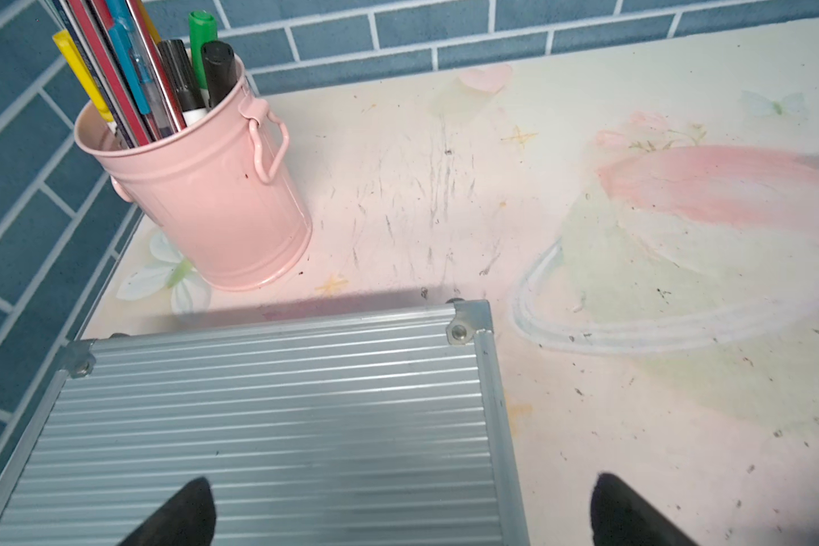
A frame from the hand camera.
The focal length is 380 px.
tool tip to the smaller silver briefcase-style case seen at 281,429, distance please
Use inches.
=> I'd put it at 3.5 inches.
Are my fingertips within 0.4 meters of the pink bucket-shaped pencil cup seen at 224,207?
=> Yes.
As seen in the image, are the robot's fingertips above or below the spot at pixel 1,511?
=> The robot's fingertips appear above the spot at pixel 1,511 in the image.
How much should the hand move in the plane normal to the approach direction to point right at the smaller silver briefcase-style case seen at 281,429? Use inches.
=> It's 2.1 inches to the left and 2.0 inches down in the gripper's frame.
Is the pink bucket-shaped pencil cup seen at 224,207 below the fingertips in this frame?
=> No.
